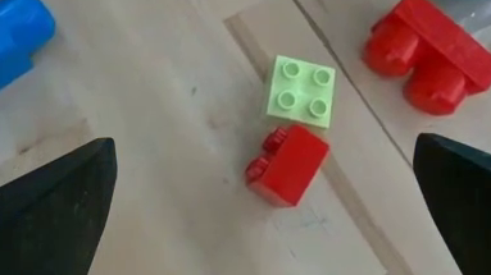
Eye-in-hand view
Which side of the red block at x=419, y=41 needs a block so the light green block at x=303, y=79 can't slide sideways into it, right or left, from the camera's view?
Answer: Left.
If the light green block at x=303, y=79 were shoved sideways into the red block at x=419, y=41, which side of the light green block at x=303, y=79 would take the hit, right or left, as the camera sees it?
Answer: Right.
